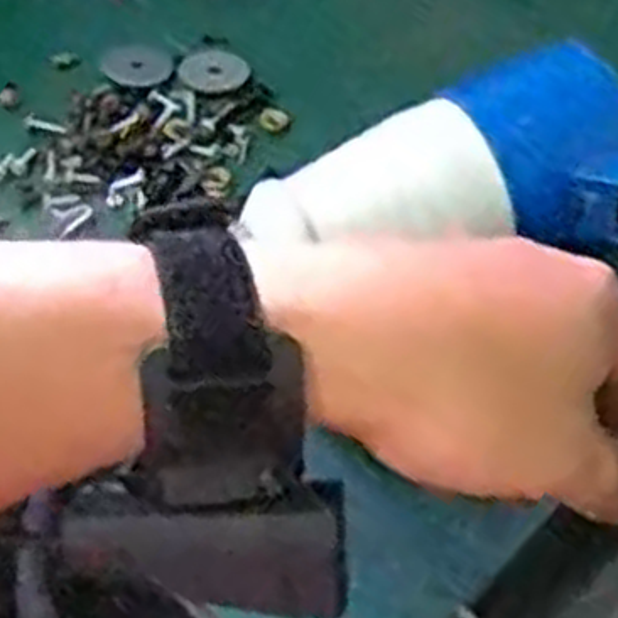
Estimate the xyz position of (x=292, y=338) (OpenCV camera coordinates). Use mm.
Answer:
(-4, 6, 273)

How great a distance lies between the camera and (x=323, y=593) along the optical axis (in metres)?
0.31

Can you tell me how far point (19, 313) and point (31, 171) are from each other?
23.0 cm

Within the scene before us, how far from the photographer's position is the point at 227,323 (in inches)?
10.70

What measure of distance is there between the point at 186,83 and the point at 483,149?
145 millimetres

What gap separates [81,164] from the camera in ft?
1.55

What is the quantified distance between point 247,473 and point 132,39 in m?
0.27

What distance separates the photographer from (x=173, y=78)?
50.2 centimetres

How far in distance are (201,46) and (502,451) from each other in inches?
10.63

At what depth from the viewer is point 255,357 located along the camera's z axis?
0.27 metres

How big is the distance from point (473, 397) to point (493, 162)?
13.9cm

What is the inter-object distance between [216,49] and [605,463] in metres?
0.27

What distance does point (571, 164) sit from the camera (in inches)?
16.20

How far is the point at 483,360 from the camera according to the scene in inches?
11.45

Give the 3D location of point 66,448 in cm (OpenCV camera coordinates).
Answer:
(-5.6, 3.2, 28.2)

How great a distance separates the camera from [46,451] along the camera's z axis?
11.04 inches

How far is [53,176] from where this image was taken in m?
0.47

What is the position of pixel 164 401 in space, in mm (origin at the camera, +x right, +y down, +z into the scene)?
(-32, 20, 269)
